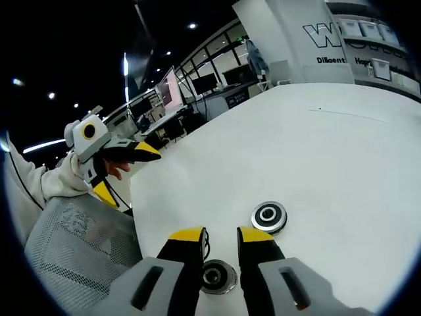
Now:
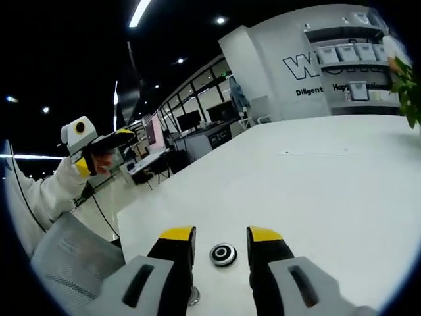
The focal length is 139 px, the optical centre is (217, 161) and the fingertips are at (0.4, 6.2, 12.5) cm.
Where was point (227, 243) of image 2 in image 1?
[276, 203]
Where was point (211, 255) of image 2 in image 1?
[254, 218]
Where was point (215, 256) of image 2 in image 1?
[259, 219]
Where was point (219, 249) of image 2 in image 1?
[265, 209]
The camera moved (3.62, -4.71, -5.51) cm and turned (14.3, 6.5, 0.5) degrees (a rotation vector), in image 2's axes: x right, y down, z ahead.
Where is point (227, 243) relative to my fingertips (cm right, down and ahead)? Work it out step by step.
Match in image 1: (276, 203)
Lens distortion: too large to triangulate
Depth by eye ≈ 19.8 cm
Right of the camera ≈ 1.6 cm
Down from the camera ≈ 13.4 cm
Offset = (right, down, depth) - fingertips = (1.6, 13.4, 19.8) - (0.4, 6.2, 12.5) = (1.2, 7.2, 7.3) cm
Between the fingers? no
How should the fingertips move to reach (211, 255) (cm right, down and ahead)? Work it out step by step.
Match in image 1: (254, 218)
Lens distortion: too large to triangulate
Depth by eye ≈ 18.3 cm
Right of the camera ≈ -1.0 cm
Down from the camera ≈ 14.8 cm
Offset = (right, down, depth) - fingertips = (-1.0, 14.8, 18.3) - (0.4, 6.2, 12.5) = (-1.4, 8.6, 5.8) cm
Between the fingers? no
